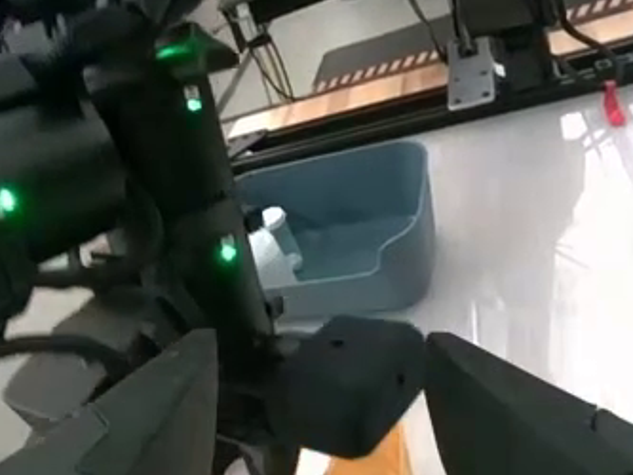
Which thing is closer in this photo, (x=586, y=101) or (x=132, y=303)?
(x=132, y=303)

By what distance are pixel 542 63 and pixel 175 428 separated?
2.241 feet

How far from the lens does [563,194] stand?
0.55 meters

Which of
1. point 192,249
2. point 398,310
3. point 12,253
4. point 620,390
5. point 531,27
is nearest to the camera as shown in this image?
point 12,253

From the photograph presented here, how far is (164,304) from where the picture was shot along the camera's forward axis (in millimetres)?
228

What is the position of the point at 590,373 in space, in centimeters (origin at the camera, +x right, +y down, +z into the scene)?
(17.4, 8.7, 40.4)

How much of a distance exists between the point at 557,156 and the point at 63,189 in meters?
0.51

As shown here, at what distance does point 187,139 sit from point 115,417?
160 millimetres

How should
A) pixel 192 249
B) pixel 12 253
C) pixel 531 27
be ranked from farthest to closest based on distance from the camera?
pixel 531 27, pixel 192 249, pixel 12 253

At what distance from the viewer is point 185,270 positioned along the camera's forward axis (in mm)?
225

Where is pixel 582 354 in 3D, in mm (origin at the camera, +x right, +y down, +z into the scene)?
(174, 77, 417)

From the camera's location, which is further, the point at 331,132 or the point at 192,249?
the point at 331,132

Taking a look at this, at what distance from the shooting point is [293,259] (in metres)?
0.58

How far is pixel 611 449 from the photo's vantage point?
2.63 inches

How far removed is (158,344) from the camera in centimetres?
22.4

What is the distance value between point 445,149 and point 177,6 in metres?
0.50

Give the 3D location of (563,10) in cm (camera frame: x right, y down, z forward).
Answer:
(23.8, -22.0, 61.9)

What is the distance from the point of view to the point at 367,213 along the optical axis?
1.959 ft

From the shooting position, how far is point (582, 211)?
52.4 centimetres

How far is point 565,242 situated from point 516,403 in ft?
1.50

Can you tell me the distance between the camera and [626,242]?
481 mm

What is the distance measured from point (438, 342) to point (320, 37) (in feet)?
13.08
